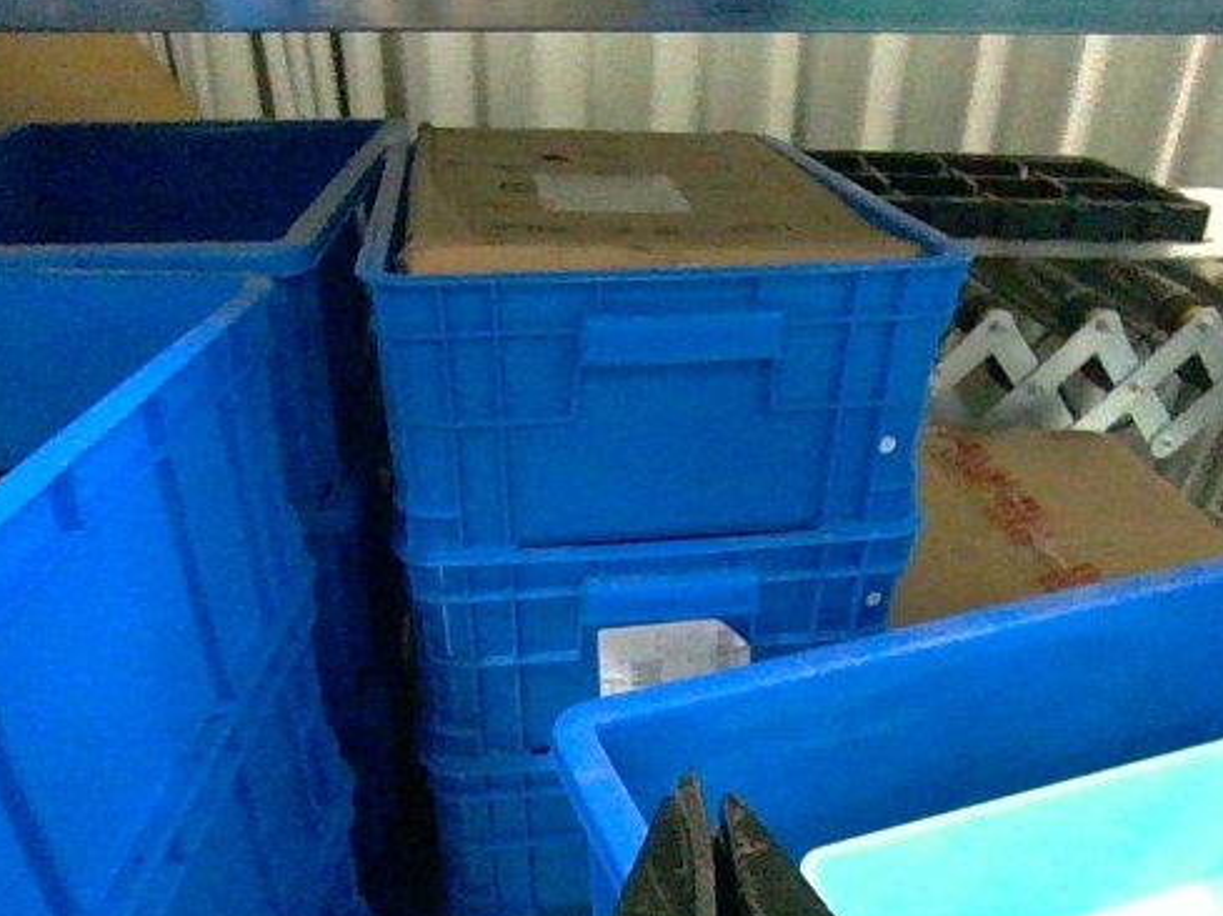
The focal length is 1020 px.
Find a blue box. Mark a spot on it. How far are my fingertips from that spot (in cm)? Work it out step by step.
Where the fingertips would meet: pixel (698, 839), depth ~ 10.0 cm
Blue box: pixel (656, 404), depth ~ 54.6 cm
Ahead = object depth - fingertip depth = 54.6 - 10.0 = 44.6 cm
Right of the fingertips ~ 1.6 cm
Down from the fingertips ~ -13.3 cm
Straight-line distance = sqrt(ahead**2 + right**2 + down**2) = sqrt(44.6**2 + 1.6**2 + (-13.3)**2) = 46.6 cm
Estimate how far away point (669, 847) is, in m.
0.09
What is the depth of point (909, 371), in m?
0.56
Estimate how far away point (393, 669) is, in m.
0.73
